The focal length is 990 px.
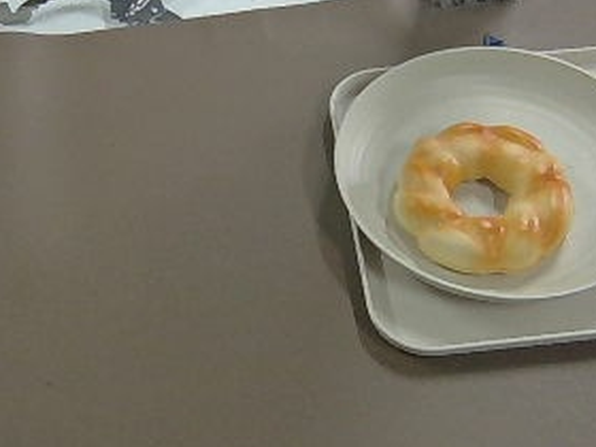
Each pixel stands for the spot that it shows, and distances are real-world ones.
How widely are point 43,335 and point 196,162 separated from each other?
154 millimetres

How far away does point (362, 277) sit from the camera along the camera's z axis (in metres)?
0.58

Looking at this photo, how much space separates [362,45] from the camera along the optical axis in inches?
28.02

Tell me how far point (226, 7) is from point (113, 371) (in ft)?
1.45

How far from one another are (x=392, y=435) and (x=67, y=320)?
0.648 feet

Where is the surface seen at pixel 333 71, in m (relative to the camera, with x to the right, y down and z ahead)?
(0.024, -0.107, 0.697)

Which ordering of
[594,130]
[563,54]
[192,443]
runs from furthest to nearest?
[563,54] → [594,130] → [192,443]

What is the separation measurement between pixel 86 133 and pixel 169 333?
0.561 ft

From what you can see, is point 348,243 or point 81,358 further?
point 348,243

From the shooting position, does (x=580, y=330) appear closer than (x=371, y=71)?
Yes

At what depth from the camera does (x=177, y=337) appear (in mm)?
567

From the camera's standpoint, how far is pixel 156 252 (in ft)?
1.98

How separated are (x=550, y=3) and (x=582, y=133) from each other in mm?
138

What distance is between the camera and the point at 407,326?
1.860 feet

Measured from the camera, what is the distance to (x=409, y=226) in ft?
1.92

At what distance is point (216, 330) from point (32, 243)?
0.436 ft

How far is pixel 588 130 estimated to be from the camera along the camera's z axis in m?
0.65

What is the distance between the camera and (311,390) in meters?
0.55

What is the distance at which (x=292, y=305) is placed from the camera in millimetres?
580

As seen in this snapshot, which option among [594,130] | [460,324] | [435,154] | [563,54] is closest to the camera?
[460,324]

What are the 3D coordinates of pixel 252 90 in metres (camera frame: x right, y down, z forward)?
(-0.032, -0.093, 0.686)

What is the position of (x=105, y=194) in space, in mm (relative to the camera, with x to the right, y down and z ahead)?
(-124, -18, 630)

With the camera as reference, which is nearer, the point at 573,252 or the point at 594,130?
the point at 573,252
